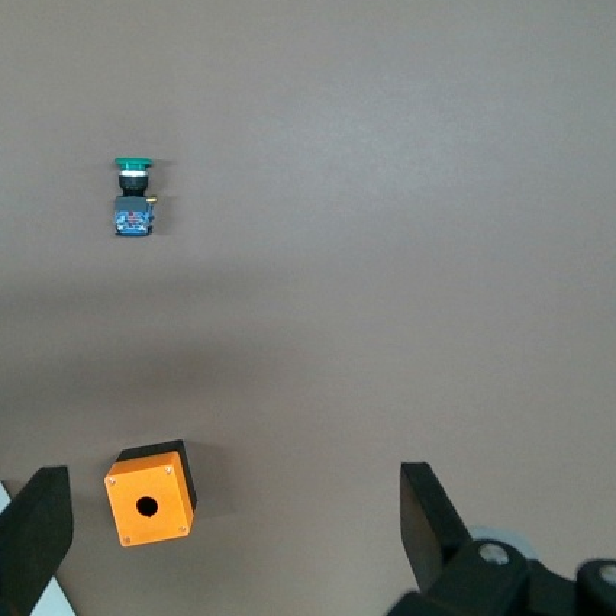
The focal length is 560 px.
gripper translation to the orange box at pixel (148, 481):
111 mm to the left; 199 mm down; 382 mm forward
